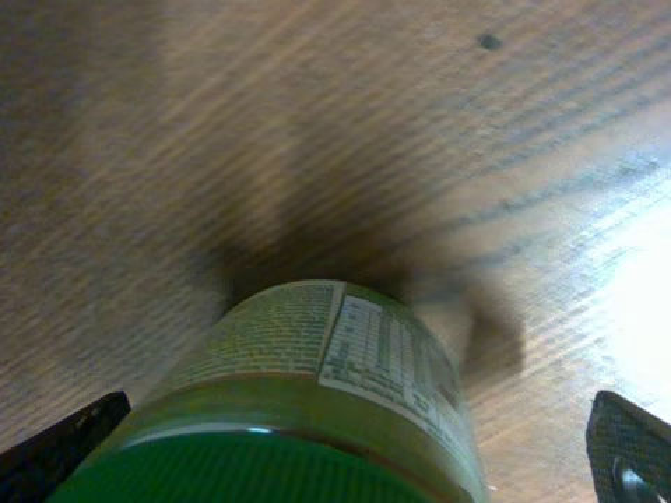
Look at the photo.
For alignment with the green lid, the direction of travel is left.
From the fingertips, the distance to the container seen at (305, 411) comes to 3.4cm.
